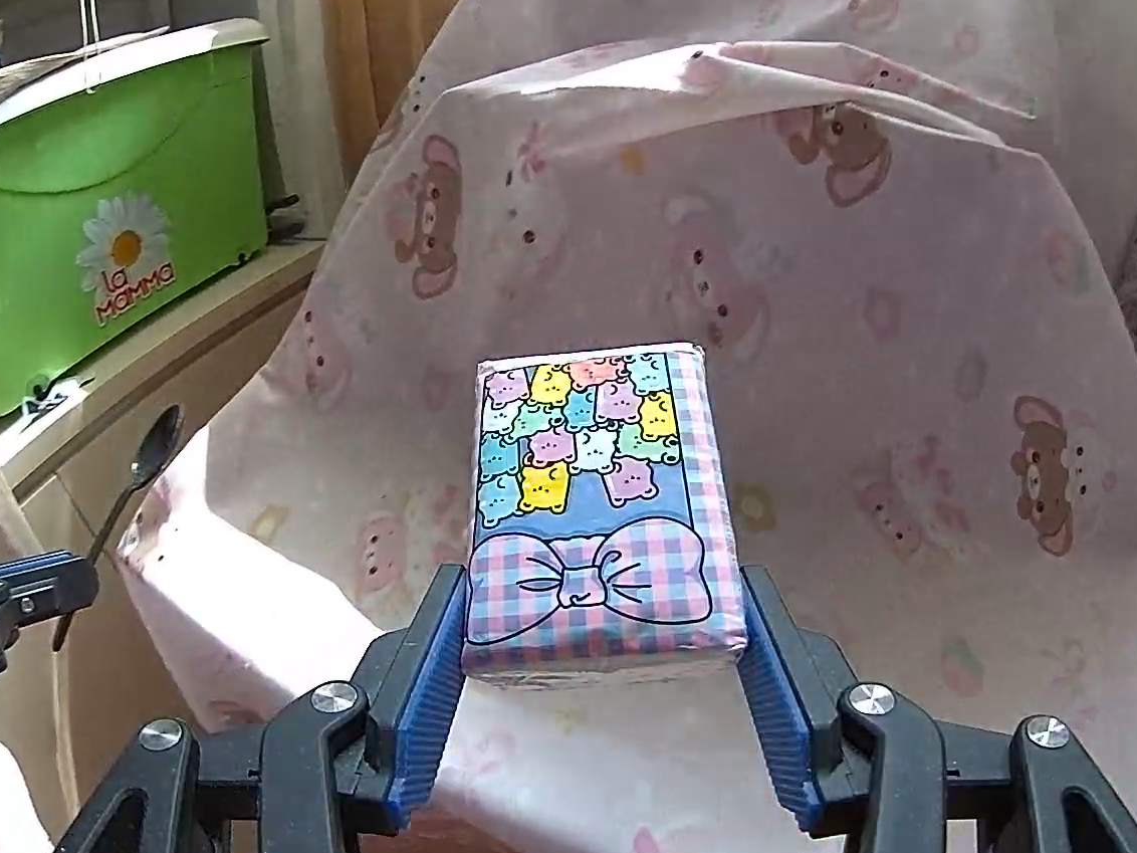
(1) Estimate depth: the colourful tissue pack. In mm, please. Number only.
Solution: 109
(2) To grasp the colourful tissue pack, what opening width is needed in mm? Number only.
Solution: 49
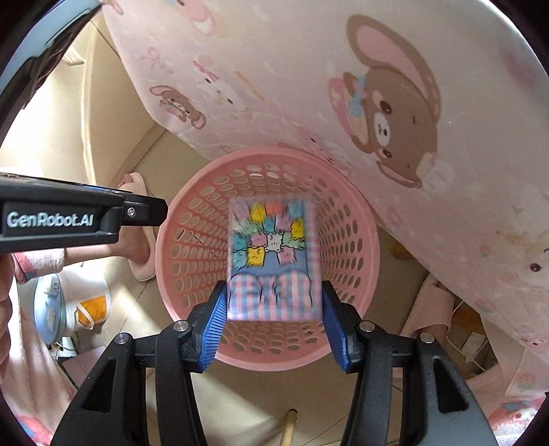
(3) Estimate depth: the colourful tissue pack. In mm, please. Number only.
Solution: 116
